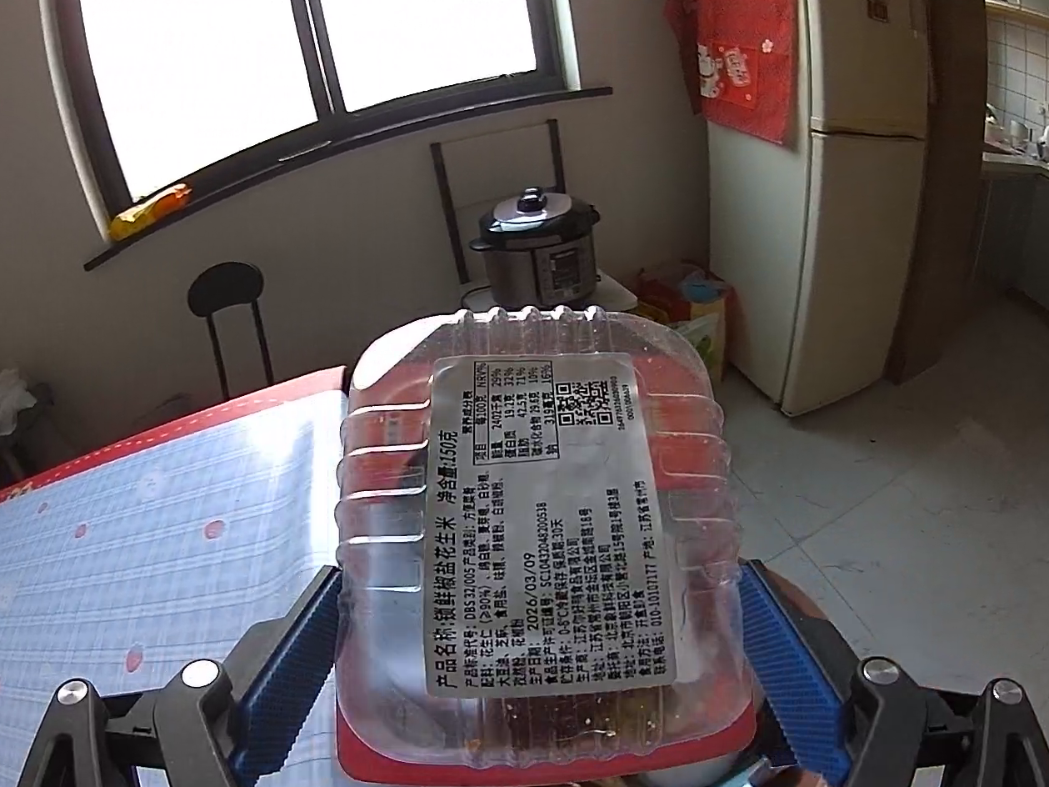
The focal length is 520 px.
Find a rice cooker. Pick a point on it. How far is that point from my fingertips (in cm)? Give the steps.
Where the fingertips would meet: at (542, 567), depth ≈ 12.9 cm
Rice cooker: at (533, 241), depth ≈ 107.0 cm
Forward = object depth − fingertip depth = 107.0 − 12.9 = 94.1 cm
Right of the fingertips ≈ -1.0 cm
Down from the fingertips ≈ -43.7 cm
Total distance = √(forward² + right² + down²) = √(94.1² + (-1.0)² + (-43.7)²) = 103.8 cm
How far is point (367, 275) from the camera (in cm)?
135.5
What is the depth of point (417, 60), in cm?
117.1
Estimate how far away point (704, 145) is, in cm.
142.4
